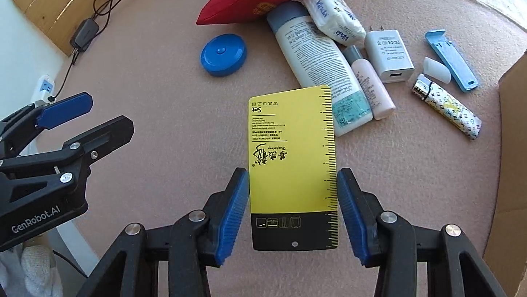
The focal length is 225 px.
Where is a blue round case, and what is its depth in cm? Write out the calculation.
Location: (222, 59)
Endpoints: (203, 69), (244, 42)
Span in pixels = sqrt((244 - 203)**2 + (69 - 42)**2) = 49 px
Physical span ~ 4.9 cm
Depth = focal length * physical span / span in pixels = 225 * 4.9 / 49 = 22.5 cm
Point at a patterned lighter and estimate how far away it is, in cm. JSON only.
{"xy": [448, 110], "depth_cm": 16.7}
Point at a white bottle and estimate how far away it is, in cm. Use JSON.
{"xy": [317, 67], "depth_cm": 18.0}
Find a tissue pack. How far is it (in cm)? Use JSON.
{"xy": [329, 10], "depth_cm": 17.2}
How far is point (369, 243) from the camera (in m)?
0.067
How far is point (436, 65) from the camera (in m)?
0.183
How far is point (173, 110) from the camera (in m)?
0.212
